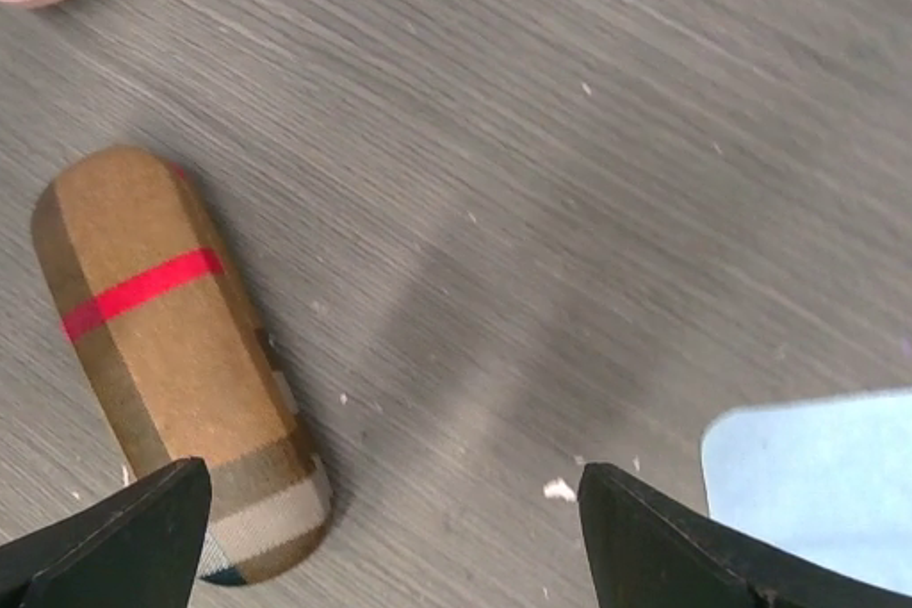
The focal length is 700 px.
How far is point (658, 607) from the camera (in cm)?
10.5
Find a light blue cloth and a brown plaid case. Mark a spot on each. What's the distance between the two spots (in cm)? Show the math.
Light blue cloth: pixel (861, 485), depth ≈ 21.6 cm
Brown plaid case: pixel (164, 328), depth ≈ 22.9 cm
Offset across the image ≈ 22.7 cm
Depth offset = 22.9 − 21.6 = 1.3 cm
Distance = √(offset across the image² + depth offset²) = √(22.7² + 1.3²) = 22.7 cm
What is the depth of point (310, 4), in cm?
23.8
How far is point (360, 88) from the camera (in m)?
0.238
